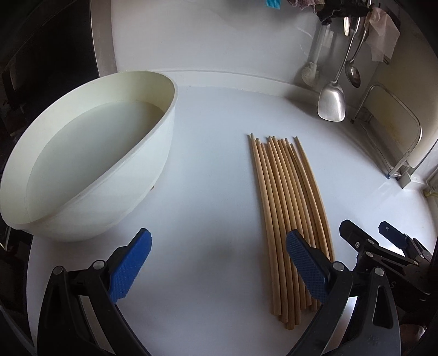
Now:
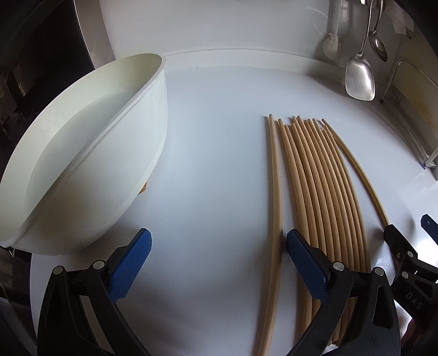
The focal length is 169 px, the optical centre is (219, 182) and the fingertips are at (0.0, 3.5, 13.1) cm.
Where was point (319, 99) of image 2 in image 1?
[293, 121]
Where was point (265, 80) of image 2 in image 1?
[248, 102]
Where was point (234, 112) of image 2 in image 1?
[223, 130]
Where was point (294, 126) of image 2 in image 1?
[269, 145]
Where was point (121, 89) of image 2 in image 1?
[125, 100]
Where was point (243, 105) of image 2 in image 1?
[230, 124]
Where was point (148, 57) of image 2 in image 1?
[155, 77]
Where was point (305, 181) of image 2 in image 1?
[276, 191]
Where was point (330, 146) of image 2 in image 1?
[298, 162]
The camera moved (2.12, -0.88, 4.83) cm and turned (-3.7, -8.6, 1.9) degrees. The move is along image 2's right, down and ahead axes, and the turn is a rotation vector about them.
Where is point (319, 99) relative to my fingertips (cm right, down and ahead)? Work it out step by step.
Match in image 1: (293, 121)
Lens distortion: too large to triangulate
Depth by eye ≈ 21.8 cm
Right of the camera ≈ 16.7 cm
Down from the camera ≈ -13.8 cm
Offset = (right, down, depth) - fingertips = (16.7, -13.8, 21.8) - (0.0, 3.5, 13.1) = (16.7, -17.3, 8.7) cm
Between the fingers? no
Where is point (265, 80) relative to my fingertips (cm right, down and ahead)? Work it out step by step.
Match in image 1: (248, 102)
Lens distortion: too large to triangulate
Depth by eye ≈ 24.9 cm
Right of the camera ≈ 8.1 cm
Down from the camera ≈ -18.0 cm
Offset = (right, down, depth) - fingertips = (8.1, -18.0, 24.9) - (0.0, 3.5, 13.1) = (8.1, -21.5, 11.8) cm
Between the fingers? no
